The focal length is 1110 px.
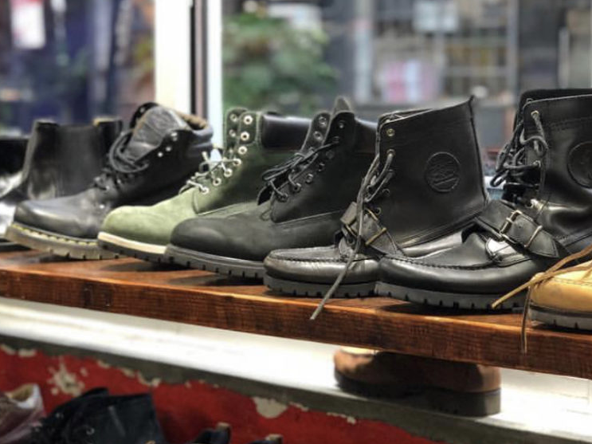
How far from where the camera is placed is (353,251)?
1.44m

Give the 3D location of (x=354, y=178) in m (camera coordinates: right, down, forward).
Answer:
(0.09, -0.06, 1.61)

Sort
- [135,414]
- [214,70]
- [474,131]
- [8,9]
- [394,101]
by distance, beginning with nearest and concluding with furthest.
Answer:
[474,131], [135,414], [214,70], [8,9], [394,101]

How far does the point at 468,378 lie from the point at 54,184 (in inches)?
33.8

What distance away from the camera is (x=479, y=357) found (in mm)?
1247

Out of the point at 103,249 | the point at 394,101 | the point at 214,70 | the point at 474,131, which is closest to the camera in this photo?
the point at 474,131

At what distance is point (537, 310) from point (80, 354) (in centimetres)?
164

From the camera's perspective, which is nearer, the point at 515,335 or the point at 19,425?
the point at 515,335

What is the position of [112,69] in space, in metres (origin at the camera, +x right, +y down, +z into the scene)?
(-0.56, -0.46, 3.36)

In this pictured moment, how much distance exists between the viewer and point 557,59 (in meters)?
4.54

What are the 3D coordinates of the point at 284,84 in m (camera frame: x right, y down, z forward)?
(-0.06, -0.64, 5.08)

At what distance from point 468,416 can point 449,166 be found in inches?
26.7

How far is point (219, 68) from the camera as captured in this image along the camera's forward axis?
269cm

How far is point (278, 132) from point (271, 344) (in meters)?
0.85

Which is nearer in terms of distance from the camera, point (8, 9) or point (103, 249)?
point (103, 249)

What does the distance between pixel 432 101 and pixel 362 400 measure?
144 inches

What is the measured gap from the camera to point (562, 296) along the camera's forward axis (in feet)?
3.91

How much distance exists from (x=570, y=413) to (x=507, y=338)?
855 mm

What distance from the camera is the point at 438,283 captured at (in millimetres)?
1300

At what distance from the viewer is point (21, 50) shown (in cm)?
351

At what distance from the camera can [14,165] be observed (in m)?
2.28

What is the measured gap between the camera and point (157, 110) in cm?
193

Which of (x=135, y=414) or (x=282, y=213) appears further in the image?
(x=135, y=414)
